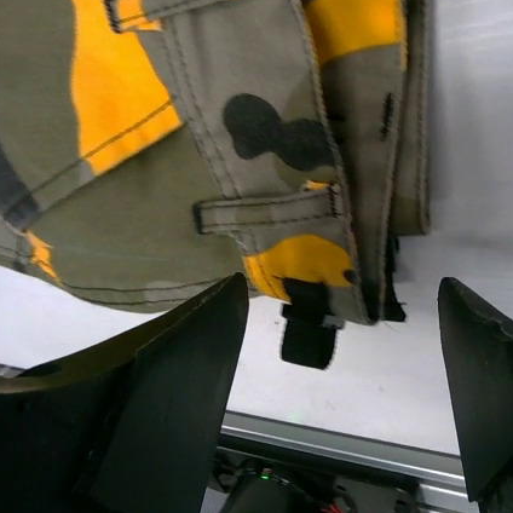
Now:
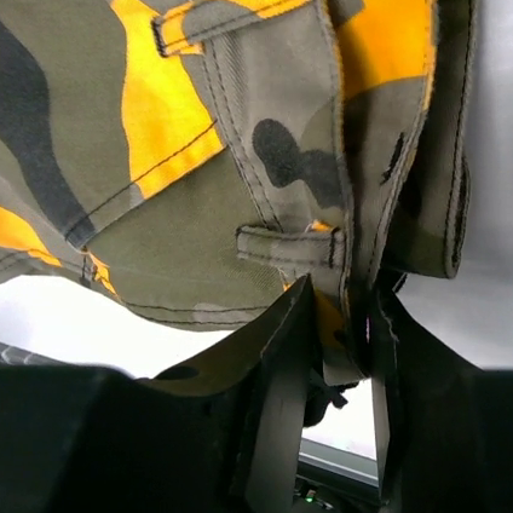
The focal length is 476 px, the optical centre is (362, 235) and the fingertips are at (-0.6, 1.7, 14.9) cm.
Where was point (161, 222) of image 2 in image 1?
[111, 200]
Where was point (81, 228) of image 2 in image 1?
[24, 206]
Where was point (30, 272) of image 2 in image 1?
out of view
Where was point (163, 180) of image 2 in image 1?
[116, 157]
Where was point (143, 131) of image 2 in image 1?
[94, 106]
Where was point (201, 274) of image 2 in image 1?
[155, 251]
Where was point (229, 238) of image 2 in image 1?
[184, 215]
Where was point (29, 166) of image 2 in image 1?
out of view
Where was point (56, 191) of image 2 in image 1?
out of view
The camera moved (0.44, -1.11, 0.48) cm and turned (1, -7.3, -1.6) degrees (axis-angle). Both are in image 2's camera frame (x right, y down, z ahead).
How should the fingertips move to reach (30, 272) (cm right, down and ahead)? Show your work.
Match in image 1: out of view, so can't triangulate
Estimated depth ≈ 29.6 cm
Right of the camera ≈ -20.9 cm
Down from the camera ≈ 2.3 cm
Offset = (right, down, depth) − fingertips = (-20.9, 2.3, 29.6) − (-0.6, 1.7, 14.9) = (-20.3, 0.6, 14.7) cm
If I closed now, would that point be between the fingertips? no
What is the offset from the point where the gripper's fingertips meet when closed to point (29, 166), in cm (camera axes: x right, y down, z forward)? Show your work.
Match in image 1: out of view, so can't triangulate
Estimated depth ≈ 18.9 cm
Right of the camera ≈ -13.4 cm
Down from the camera ≈ -2.8 cm
Offset = (right, down, depth) − fingertips = (-13.4, -2.8, 18.9) − (-0.6, 1.7, 14.9) = (-12.8, -4.5, 4.0) cm
If I closed now, would that point be between the fingertips? no
